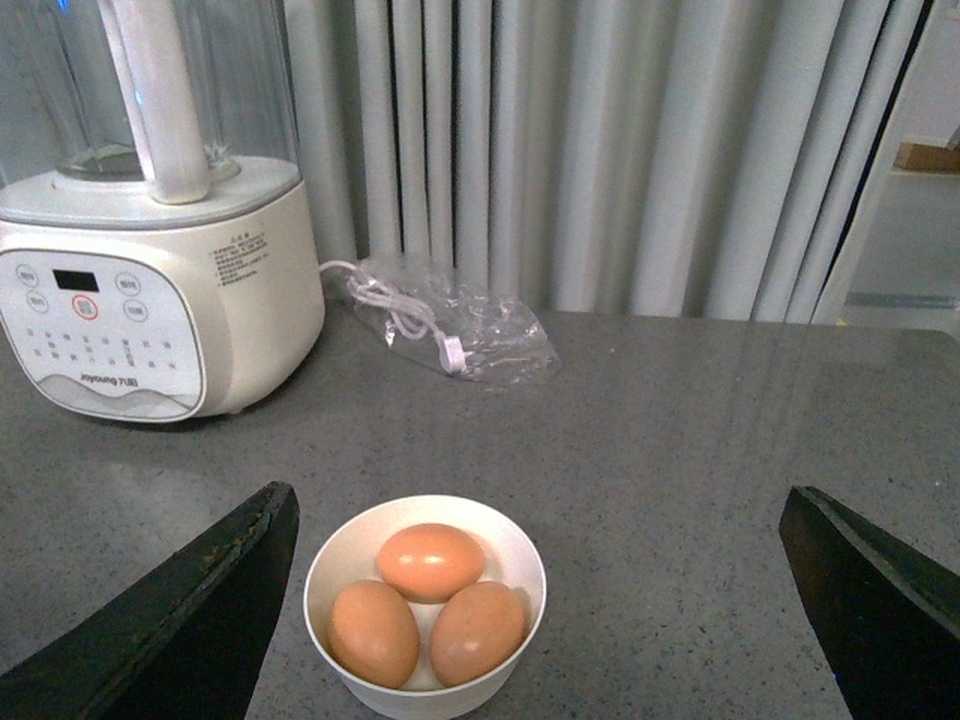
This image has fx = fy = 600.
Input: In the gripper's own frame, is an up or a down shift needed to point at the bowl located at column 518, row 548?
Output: Down.
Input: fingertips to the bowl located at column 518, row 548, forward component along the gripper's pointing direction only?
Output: 15.4 centimetres.
